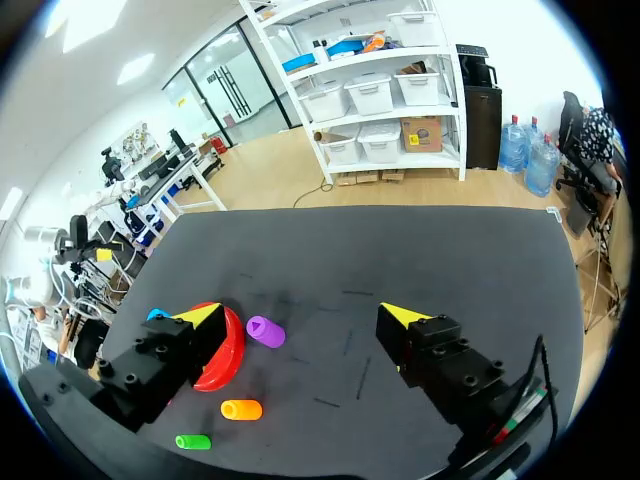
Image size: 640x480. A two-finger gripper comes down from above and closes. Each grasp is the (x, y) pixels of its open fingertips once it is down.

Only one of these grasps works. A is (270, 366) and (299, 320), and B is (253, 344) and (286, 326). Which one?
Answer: B

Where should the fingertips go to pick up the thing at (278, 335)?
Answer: [[259, 349], [277, 317]]

